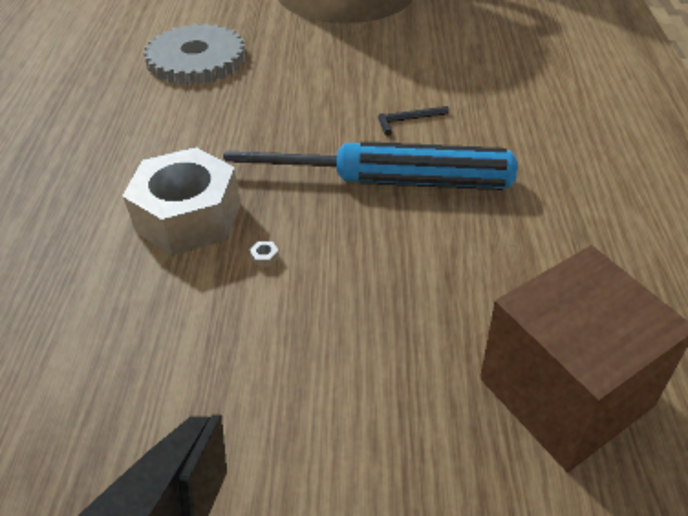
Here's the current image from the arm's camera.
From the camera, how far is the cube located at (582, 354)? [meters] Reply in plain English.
The depth at the cube located at (582, 354) is 0.188 meters.
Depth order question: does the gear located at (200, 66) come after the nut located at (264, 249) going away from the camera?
Yes
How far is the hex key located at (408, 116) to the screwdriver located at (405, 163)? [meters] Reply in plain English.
From the hex key located at (408, 116) to the screwdriver located at (405, 163) it is 0.055 meters.
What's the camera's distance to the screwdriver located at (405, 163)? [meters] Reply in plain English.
From the viewpoint of this photo, the screwdriver located at (405, 163) is 0.292 meters away.
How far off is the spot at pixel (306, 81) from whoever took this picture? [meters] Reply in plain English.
The depth at the spot at pixel (306, 81) is 0.366 meters.
